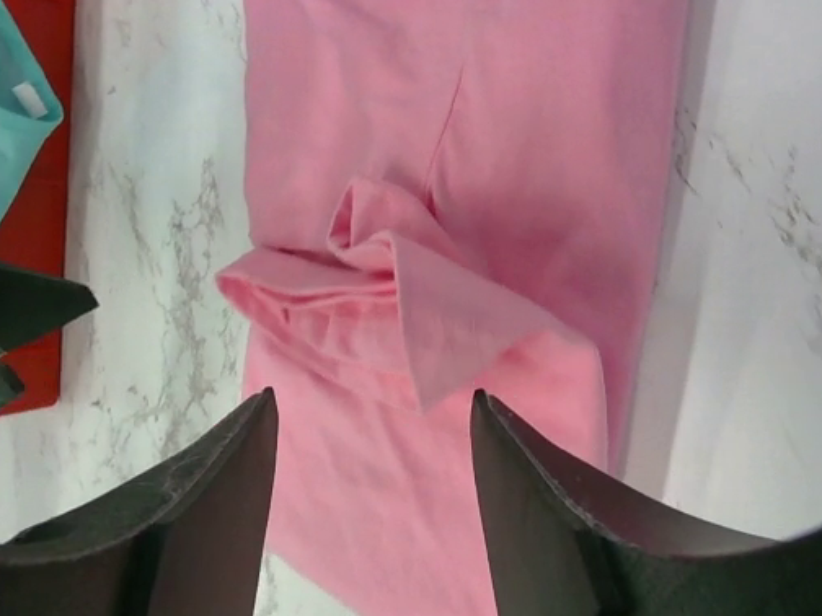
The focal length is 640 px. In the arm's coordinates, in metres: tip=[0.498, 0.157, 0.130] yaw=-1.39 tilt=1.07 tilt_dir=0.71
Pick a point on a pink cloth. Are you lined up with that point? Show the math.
Pink cloth: at (460, 90)
Where the gripper would land if it went straight down: (545, 382)
Offset right in the picture ~ -0.043 m
Offset up in the picture ~ 0.111 m
Picture right, in the arm's axes = (cos(yaw), sin(yaw)) = (cos(-1.39), sin(-1.39)) = (0.180, -0.984)
Picture up, in the arm's axes = (-sin(yaw), cos(yaw)) = (0.984, 0.180)
Move = offset right * picture right + offset up * picture up = -0.043 * (0.180, -0.984) + 0.111 * (0.984, 0.180) = (0.101, 0.062) m
New position = tip + move = (0.498, 0.157) + (0.101, 0.062) = (0.599, 0.219) m
Length of the move = sqrt(0.101**2 + 0.062**2) = 0.119 m
Lined up (within 0.02 m)? 0.119 >= 0.02, so no
